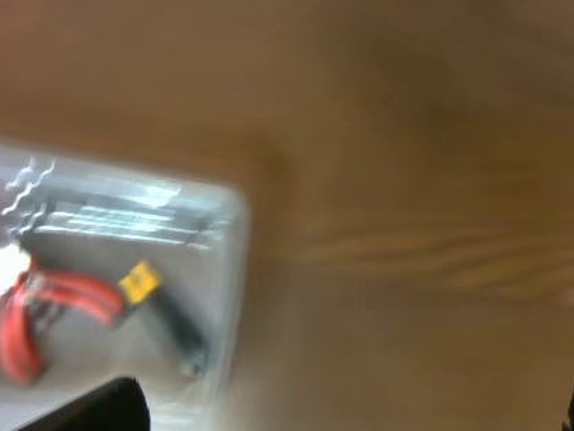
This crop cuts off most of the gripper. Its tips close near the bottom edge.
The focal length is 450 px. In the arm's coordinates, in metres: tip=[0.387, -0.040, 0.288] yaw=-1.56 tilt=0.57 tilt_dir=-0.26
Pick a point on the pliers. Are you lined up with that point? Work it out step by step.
Pliers: at (71, 290)
Spot straight below the gripper: (291, 327)
Error right in the picture ≈ -0.179 m
Error up in the picture ≈ 0.029 m
Picture right, in the arm's axes = (cos(yaw), sin(yaw)) = (cos(-1.56), sin(-1.56)) = (0.011, -1.000)
Picture up, in the arm's axes = (-sin(yaw), cos(yaw)) = (1.000, 0.011)
Move = error right × picture right + error up × picture up = -0.179 × (0.011, -1.000) + 0.029 × (1.000, 0.011) = (0.027, 0.179) m
Target = tip + move = (0.387, -0.040) + (0.027, 0.179) = (0.414, 0.139) m
Length of the move = √(0.027² + 0.179²) = 0.181 m
Lined up (within 0.02 m)? 0.181 ≥ 0.02, so no
